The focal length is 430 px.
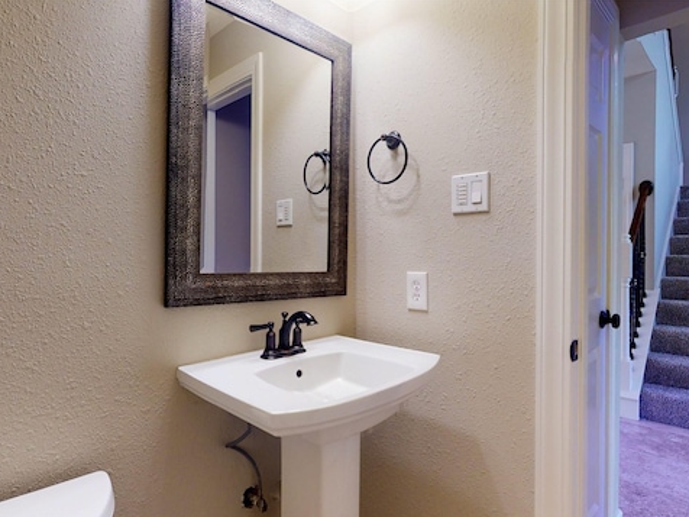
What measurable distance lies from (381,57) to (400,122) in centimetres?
26

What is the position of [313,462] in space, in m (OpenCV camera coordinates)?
(-0.08, 0.49, 1.05)

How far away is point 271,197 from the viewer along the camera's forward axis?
138 centimetres

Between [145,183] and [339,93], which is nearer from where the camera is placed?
[145,183]

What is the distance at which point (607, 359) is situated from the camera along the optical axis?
159 centimetres

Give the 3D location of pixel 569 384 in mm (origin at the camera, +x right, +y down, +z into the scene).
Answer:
(585, 329, 1159)

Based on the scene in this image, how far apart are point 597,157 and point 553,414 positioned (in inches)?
32.3

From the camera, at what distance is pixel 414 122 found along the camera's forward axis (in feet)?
4.65

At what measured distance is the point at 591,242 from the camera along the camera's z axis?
136 centimetres

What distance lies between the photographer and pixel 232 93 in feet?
4.14

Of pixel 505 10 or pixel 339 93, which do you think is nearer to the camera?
pixel 505 10

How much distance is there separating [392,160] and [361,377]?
721 mm

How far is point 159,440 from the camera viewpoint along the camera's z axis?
1079 millimetres

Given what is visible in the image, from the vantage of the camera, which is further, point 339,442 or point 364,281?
point 364,281

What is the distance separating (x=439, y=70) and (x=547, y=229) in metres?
0.60

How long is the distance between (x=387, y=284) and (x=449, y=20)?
854 mm

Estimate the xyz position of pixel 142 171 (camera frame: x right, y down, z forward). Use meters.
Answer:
(-0.49, -0.21, 1.04)

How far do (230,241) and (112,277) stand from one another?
1.14ft

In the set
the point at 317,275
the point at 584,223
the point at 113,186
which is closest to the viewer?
the point at 113,186

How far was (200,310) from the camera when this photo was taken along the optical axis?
45.6 inches

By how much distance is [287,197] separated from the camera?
141 centimetres

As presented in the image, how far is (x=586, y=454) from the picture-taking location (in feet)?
4.31

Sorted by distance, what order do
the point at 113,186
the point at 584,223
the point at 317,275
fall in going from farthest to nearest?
the point at 317,275
the point at 584,223
the point at 113,186
